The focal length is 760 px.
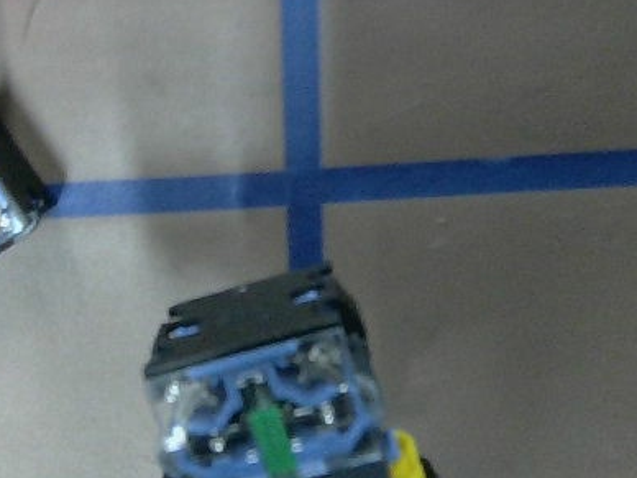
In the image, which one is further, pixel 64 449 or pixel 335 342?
pixel 64 449

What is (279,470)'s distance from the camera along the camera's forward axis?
0.121 meters

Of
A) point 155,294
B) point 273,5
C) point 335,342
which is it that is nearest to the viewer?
point 335,342

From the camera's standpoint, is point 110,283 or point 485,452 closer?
point 110,283

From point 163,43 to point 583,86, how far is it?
11.5 cm

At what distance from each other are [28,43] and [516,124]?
13.6 centimetres

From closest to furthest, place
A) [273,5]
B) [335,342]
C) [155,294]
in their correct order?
1. [335,342]
2. [273,5]
3. [155,294]

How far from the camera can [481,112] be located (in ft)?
0.700

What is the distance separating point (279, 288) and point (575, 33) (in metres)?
0.116

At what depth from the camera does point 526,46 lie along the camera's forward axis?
209mm

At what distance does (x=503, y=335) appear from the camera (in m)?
0.232

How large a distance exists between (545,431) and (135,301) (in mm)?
131

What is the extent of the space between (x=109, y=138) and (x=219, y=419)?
114mm

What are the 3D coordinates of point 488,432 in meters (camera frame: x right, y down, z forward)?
(0.052, 0.059, 0.241)

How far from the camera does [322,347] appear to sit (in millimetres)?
123

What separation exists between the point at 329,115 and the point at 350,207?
2.7 centimetres

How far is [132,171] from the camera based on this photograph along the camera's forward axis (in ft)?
0.698

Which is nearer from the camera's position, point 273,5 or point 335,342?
point 335,342

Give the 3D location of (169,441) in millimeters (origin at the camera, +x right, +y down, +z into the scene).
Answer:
(-24, 33, 123)

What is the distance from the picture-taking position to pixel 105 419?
233 mm

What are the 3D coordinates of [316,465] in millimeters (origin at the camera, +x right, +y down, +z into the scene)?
(0, 36, 121)

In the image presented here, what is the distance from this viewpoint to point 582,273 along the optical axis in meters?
0.227

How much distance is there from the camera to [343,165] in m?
0.215
